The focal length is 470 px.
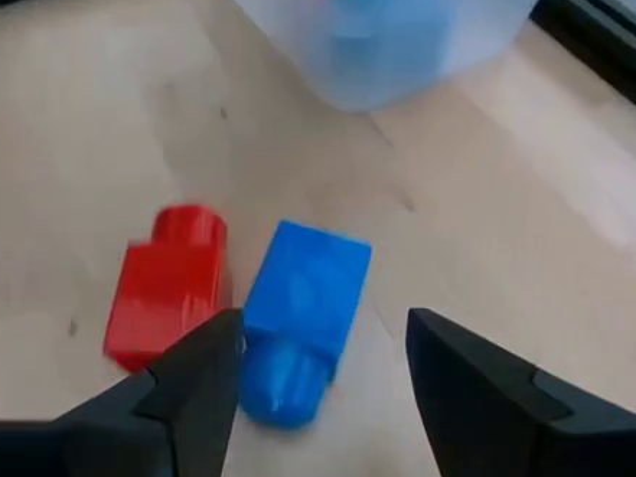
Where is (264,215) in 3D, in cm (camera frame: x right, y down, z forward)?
(-2.2, -0.9, 19.2)

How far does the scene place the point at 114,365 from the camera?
0.157 m

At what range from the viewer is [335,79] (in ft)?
0.686

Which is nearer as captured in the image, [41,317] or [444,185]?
[41,317]

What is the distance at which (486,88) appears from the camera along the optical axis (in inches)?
9.16

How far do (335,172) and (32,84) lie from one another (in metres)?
0.168

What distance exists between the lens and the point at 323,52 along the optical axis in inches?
7.80

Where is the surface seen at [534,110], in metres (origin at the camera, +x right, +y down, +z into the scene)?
(0.099, -0.059, 0.225)

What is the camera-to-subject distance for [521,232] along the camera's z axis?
0.189 m

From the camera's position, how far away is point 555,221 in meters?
0.192

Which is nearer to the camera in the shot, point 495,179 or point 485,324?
point 485,324

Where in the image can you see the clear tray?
(395, 42)

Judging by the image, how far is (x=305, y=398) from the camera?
0.132m

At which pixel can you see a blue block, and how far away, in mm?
[307,309], 137 mm

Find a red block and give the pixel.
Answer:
[163,286]

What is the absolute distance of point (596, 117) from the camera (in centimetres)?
22.2

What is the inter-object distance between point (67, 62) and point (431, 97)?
7.56 inches

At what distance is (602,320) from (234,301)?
0.130 m

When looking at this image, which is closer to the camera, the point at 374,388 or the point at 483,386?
the point at 483,386

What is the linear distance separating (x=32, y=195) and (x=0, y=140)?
0.042m
